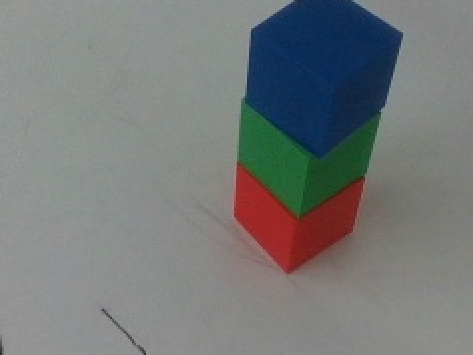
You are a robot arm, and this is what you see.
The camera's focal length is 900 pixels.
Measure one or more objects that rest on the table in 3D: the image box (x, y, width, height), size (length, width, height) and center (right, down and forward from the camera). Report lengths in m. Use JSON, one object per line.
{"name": "red cube", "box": [234, 164, 131, 109], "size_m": [0.068, 0.038, 0.039], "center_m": [0.032, 0.027, 0.497]}

